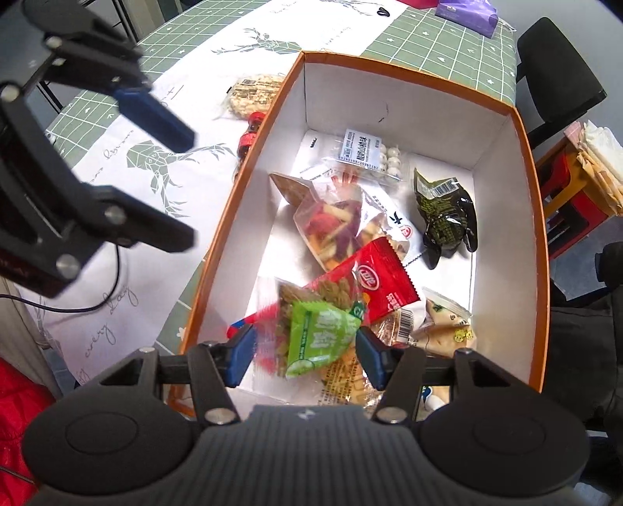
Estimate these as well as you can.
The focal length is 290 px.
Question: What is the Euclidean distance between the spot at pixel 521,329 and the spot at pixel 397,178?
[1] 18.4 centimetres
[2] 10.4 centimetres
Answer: 1

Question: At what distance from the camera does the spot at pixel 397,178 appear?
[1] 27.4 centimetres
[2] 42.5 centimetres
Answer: 1

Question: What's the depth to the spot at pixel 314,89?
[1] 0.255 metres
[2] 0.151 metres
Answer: 1

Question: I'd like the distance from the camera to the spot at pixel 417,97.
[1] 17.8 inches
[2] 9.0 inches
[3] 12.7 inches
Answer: 2

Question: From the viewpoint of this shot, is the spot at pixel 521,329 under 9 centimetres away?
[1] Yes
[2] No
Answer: 2

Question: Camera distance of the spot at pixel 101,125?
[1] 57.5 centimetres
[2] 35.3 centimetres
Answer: 2

